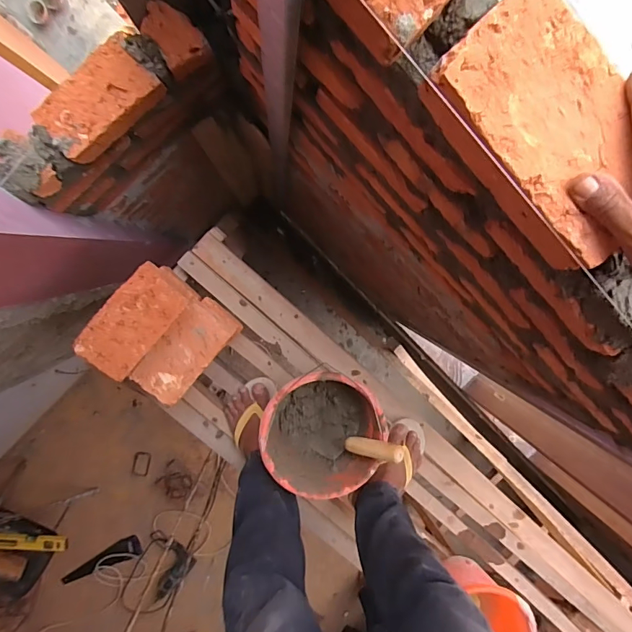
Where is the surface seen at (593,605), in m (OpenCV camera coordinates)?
(0.785, 0.820, 1.210)

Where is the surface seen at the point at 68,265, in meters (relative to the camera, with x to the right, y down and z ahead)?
(-0.559, -0.113, 0.964)

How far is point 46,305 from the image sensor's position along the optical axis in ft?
3.29

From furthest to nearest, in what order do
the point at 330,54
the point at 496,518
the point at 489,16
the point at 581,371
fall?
the point at 496,518, the point at 581,371, the point at 330,54, the point at 489,16

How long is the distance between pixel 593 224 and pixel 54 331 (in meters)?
1.46

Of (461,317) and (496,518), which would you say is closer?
(461,317)

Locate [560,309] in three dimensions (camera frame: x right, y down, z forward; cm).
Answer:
(25.8, -0.7, 45.1)

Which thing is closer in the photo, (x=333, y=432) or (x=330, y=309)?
(x=333, y=432)

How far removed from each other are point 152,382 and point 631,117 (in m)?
0.82

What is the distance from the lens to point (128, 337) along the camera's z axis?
777 mm

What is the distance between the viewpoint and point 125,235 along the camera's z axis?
1084mm

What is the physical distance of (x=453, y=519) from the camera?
1.08 metres

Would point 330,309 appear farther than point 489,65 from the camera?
Yes

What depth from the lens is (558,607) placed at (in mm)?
1205

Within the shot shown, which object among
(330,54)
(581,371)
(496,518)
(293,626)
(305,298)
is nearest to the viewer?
(330,54)

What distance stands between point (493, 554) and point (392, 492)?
16.58 inches

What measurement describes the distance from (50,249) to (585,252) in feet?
3.06

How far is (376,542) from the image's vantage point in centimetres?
84.3

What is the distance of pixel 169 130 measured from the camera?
0.89 m

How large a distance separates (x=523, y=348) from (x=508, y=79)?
19.10 inches

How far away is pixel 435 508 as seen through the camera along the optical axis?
3.519 feet

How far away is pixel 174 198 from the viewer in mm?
1355

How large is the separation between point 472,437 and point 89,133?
1494mm
